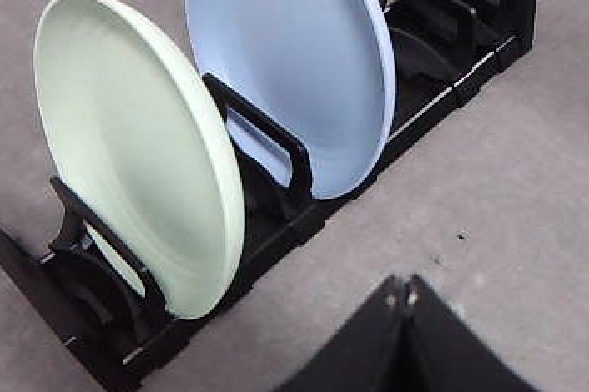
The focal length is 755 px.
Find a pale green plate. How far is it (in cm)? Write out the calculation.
Location: (142, 152)
Edge pixels: (49, 5), (225, 287)
Size in the image = sqrt((225 - 49)^2 + (287 - 5)^2) = 332 px
Real size ≈ 19.0 cm
Depth = focal length * real size / size in the image = 755 * 19.0 / 332 = 43.2 cm
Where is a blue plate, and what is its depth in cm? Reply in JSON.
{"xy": [292, 46], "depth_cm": 51.7}
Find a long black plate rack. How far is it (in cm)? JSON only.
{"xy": [276, 215], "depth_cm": 50.6}
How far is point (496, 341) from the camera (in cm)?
45.9
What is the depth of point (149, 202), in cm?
47.9
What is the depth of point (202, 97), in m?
0.37
